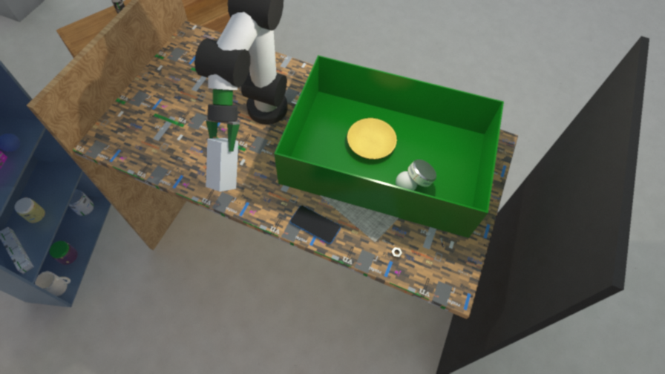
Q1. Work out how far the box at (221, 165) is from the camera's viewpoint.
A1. Approximately 1.25 m.

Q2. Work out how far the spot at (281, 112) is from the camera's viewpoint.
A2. Approximately 1.49 m.

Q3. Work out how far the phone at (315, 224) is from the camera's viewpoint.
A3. Approximately 1.33 m.

